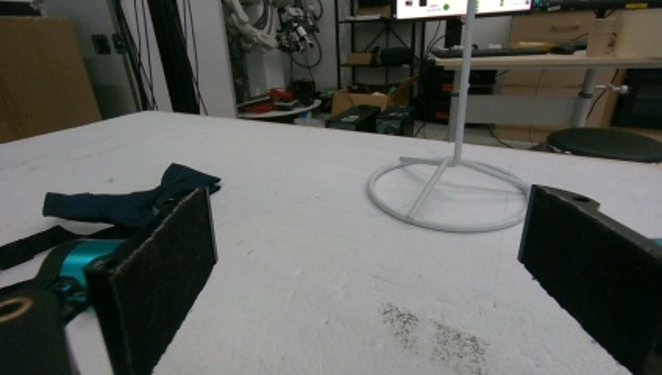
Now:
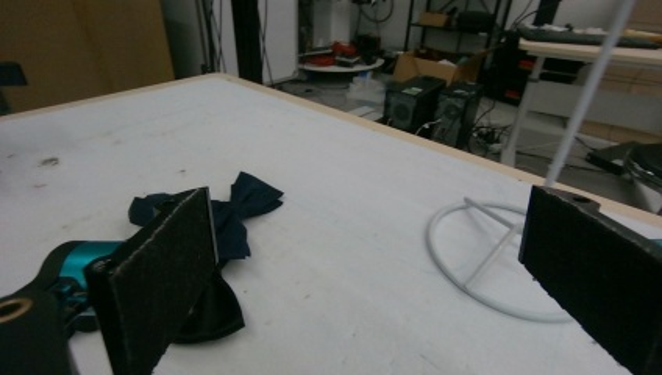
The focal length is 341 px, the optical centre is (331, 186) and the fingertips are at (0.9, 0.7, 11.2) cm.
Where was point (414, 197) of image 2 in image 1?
[352, 166]
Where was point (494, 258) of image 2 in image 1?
[432, 196]
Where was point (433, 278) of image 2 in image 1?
[377, 218]
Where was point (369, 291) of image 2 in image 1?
[314, 237]
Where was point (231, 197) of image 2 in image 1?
[162, 182]
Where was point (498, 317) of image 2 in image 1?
[443, 236]
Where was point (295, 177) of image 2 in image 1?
[232, 168]
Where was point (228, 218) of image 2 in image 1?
[158, 195]
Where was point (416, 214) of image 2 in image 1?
[355, 177]
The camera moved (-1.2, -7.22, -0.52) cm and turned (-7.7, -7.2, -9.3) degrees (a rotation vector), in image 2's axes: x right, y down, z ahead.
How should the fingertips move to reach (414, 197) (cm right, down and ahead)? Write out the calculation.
In image 1: (352, 166)
Lens distortion: small
Corrected for the turn = (352, 166) rotated by (7.7, 7.2, 9.3) degrees = (403, 126)
Parallax in y = 126 − 197 = -71 px
Pixels from centre = 126 − 186 = -60 px
Depth = (focal length × move down − pixels from centre × move ahead) / parallax = (341 × (-7.22) − (-60) × (-0.52)) / (-71) = (-2462.02 − 31.2) / (-71) = -2493.22 / (-71) = 35.1 cm
Right of the camera = (x − centre x) × depth / focal length = (414 − 331) × 35.1 / 341 = 8.5 cm
Down from the camera = (y − centre y) × depth / focal length = (197 − 186) × 35.1 / 341 = 1.1 cm
Offset = (right, down, depth) − fingertips = (8.5, 1.1, 35.1) − (0.9, 0.7, 11.2) = (7.6, 0.4, 23.9) cm
Between the fingers? no
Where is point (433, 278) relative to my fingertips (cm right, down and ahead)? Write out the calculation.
In image 1: (377, 218)
Lens distortion: small
Corrected for the turn = (377, 218) rotated by (7.7, 7.2, 9.3) degrees = (419, 183)
Parallax in y = 183 − 278 = -95 px
Pixels from centre = 183 − 186 = -3 px
Depth = (focal length × move down − pixels from centre × move ahead) / parallax = (341 × (-7.22) − (-3) × (-0.52)) / (-95) = (-2462.02 − 1.56) / (-95) = -2463.58 / (-95) = 25.9 cm
Right of the camera = (x − centre x) × depth / focal length = (433 − 331) × 25.9 / 341 = 7.7 cm
Down from the camera = (y − centre y) × depth / focal length = (278 − 186) × 25.9 / 341 = 7.0 cm
Offset = (right, down, depth) − fingertips = (7.7, 7.0, 25.9) − (0.9, 0.7, 11.2) = (6.8, 6.3, 14.7) cm
Between the fingers? no
